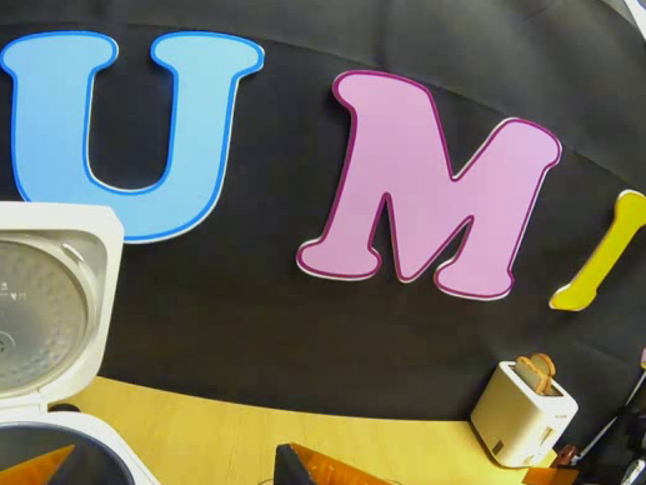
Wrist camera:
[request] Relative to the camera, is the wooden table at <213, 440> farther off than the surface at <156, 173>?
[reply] Yes
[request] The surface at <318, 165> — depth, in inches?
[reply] Roughly 19.2 inches from the viewpoint.
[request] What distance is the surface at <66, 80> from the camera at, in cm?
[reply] Somewhere near 38.2 centimeters.
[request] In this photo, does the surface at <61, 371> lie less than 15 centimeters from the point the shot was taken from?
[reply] No
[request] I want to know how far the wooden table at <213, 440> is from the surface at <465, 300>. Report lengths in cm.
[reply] I get 47.6 centimeters.
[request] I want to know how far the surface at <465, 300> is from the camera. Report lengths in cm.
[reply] I'd estimate 60.9 centimeters.
